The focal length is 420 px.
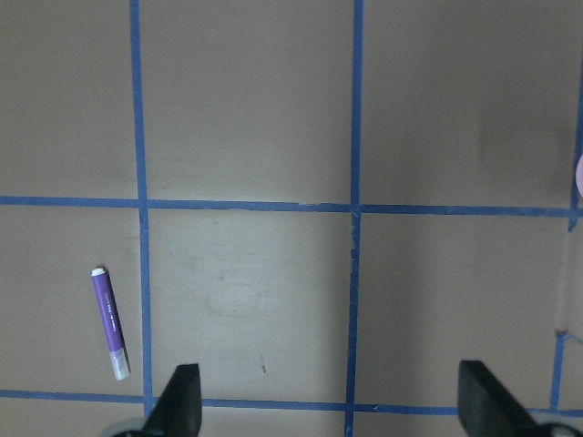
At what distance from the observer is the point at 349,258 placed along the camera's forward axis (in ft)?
1.585

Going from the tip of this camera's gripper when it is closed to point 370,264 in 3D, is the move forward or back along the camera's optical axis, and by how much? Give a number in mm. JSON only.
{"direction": "forward", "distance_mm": 323}

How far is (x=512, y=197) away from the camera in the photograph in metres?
0.469

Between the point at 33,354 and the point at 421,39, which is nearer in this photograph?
the point at 421,39

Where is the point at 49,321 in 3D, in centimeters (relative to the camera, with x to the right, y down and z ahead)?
(-29.1, 12.1, 50.1)

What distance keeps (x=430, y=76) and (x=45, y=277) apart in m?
0.493

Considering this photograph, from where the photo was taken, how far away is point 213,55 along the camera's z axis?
1.502 feet

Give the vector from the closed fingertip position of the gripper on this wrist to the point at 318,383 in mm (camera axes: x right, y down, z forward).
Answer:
(17, 137, 343)

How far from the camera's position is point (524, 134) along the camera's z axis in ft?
1.510

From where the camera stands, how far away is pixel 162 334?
0.500 meters

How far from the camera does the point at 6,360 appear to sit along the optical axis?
1.670ft

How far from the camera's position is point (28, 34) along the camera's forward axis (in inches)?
18.09

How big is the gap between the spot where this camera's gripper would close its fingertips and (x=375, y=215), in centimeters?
33.2

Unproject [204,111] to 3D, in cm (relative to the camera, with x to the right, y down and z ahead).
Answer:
(-9.9, -12.0, 46.6)

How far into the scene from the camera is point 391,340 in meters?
0.494

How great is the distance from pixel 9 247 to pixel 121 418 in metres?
0.244

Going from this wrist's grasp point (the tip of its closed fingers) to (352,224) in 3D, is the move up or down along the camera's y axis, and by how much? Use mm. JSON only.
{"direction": "up", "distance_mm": 53}

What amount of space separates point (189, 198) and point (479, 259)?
33.6 centimetres

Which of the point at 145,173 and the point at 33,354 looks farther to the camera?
the point at 33,354

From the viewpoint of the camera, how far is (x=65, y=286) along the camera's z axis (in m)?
0.496

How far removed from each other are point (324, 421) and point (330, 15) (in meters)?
0.466

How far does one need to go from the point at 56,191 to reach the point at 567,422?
65.7cm

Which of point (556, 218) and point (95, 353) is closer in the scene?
point (556, 218)

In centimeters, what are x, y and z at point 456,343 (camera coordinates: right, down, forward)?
(19.0, 14.4, 49.2)

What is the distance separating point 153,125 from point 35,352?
1.017 ft
